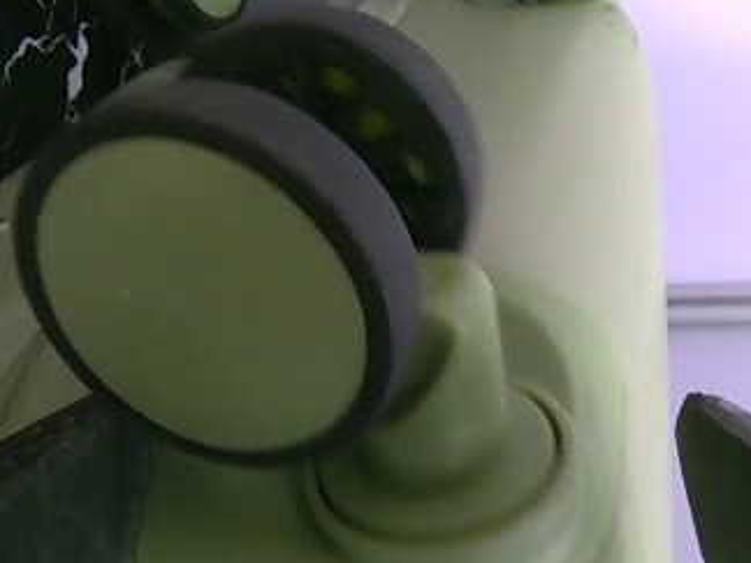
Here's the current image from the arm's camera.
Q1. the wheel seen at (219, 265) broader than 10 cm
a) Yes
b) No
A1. b

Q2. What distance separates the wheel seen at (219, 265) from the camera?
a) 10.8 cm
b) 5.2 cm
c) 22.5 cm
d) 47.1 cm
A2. a

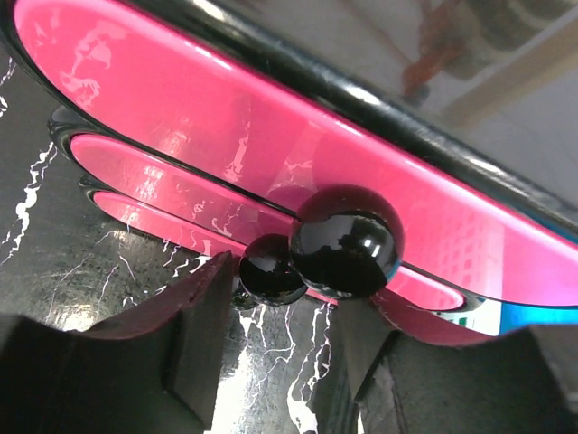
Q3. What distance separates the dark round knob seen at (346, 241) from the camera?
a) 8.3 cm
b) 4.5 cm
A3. a

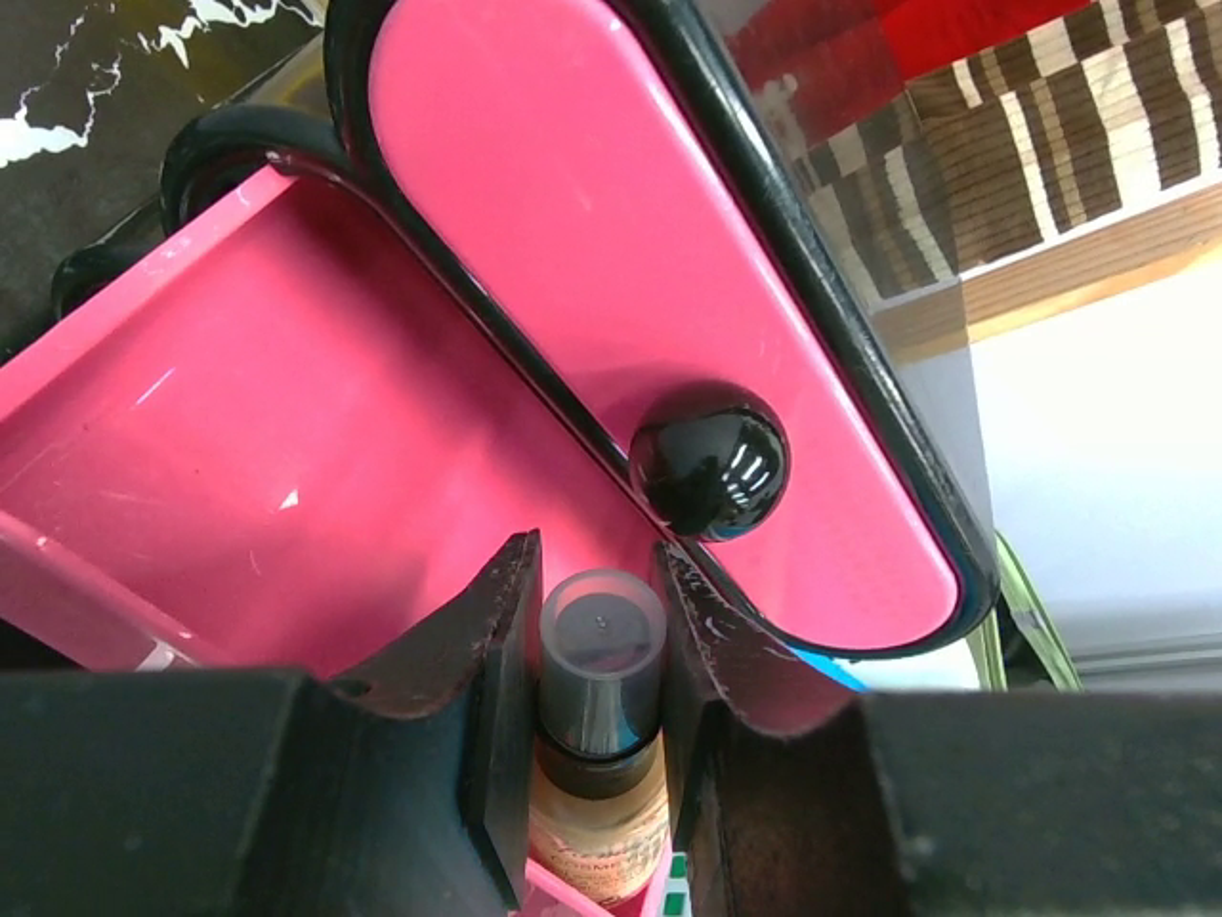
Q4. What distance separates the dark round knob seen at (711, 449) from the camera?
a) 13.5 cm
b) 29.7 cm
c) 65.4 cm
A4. a

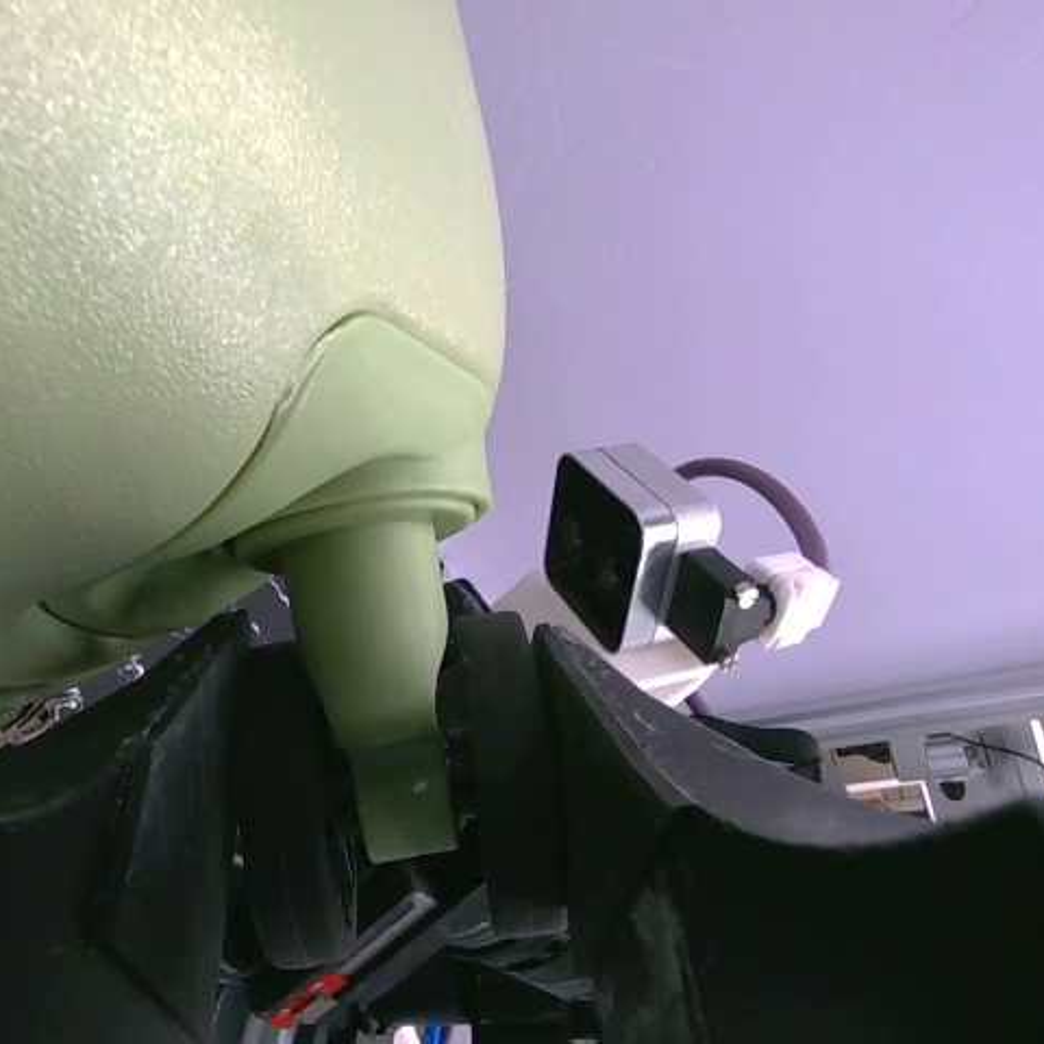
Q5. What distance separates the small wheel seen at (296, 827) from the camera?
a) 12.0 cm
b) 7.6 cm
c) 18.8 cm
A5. a

